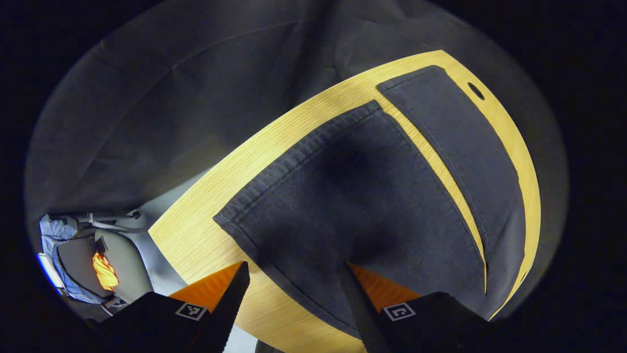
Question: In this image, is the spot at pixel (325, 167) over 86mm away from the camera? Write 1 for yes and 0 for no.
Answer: 1

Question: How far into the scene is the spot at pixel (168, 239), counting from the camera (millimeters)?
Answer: 156mm

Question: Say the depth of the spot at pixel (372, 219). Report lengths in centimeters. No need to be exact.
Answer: 17cm

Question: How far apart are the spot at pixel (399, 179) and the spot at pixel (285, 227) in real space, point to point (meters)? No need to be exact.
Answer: 0.13m

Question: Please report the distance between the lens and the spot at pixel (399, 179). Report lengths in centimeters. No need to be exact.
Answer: 18cm

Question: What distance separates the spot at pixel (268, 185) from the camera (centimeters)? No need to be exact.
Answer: 17cm

